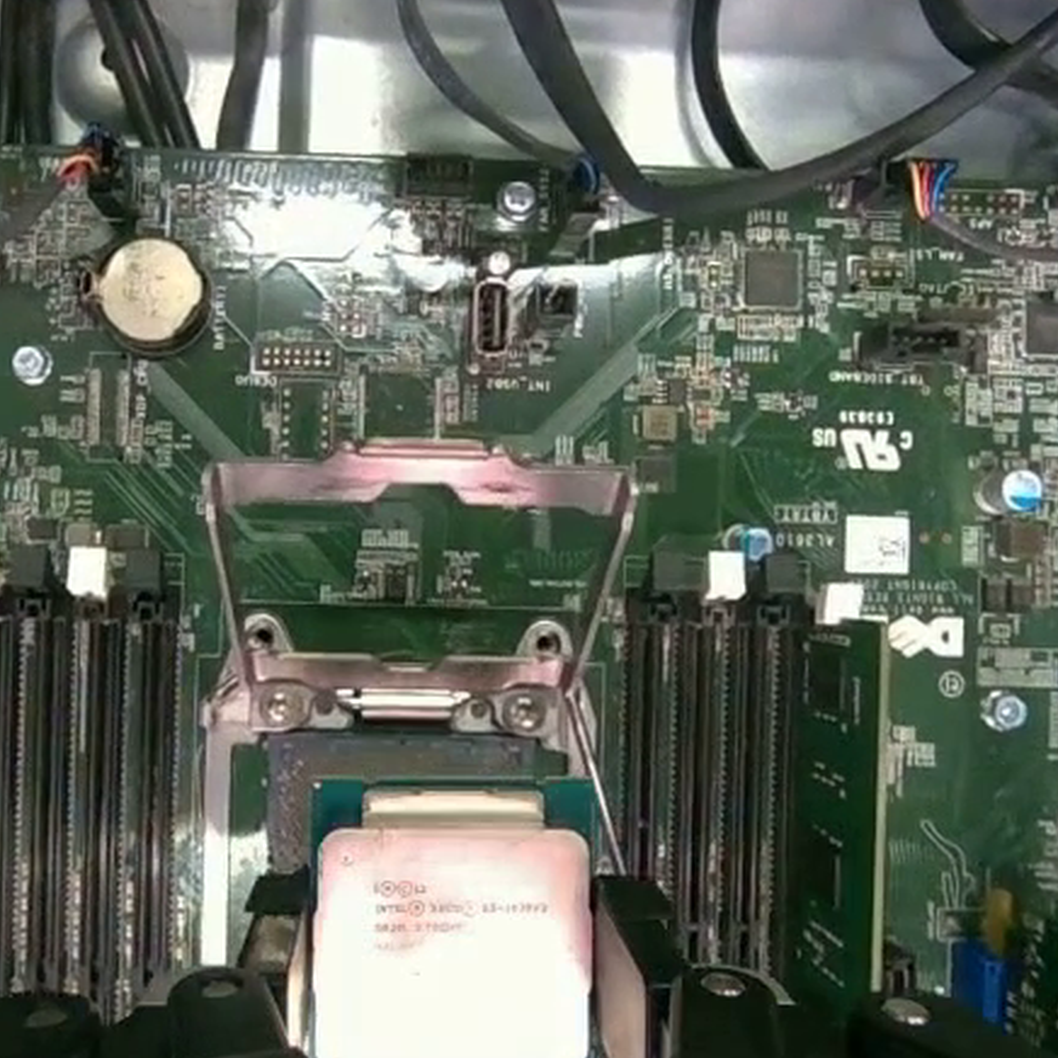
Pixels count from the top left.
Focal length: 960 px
### Is it true that the part of the green motherboard at (355, 362) is anywhere but the left half of the image?
No

### If this photo were rotated 90 degrees counterclockwise, would the green motherboard at (355, 362) end up nearer the top or bottom?
Bottom

